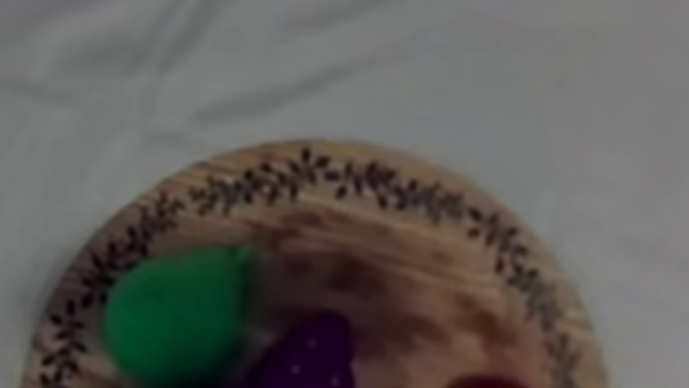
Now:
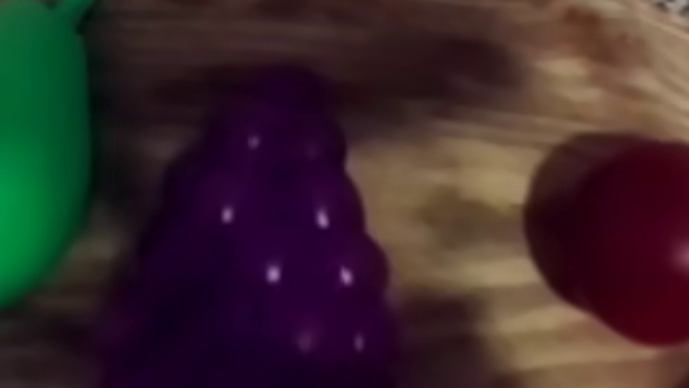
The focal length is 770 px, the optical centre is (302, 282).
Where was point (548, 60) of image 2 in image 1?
[463, 335]
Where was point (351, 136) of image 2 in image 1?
[357, 352]
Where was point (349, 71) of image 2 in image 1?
[364, 322]
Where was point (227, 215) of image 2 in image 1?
[294, 370]
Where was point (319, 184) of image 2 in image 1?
[336, 367]
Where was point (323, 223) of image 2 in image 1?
[335, 383]
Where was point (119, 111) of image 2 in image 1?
[249, 314]
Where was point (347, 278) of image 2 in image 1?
out of view
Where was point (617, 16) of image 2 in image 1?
[503, 318]
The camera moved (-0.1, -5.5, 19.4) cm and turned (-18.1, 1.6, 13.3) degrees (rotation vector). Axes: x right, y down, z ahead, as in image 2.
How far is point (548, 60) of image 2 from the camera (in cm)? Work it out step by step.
Same point in image 1: (463, 335)
Lens distortion: too large to triangulate
Depth by eye ~ 18.4 cm
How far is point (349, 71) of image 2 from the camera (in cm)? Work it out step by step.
Same point in image 1: (364, 322)
Lens distortion: small
Without the rotation = (364, 322) rotated by (18.1, -1.6, -13.3) degrees = (323, 63)
Parallax in x = 323 - 349 = -26 px
Pixels from centre = 323 - 302 = 21 px
Depth = (focal length * move right - pixels from centre * move ahead) / parallax = (770 * (-0.1) - 21 * 19.4) / (-26) = (-77 - 407.4) / (-26) = -484.4 / (-26) = 18.6 cm
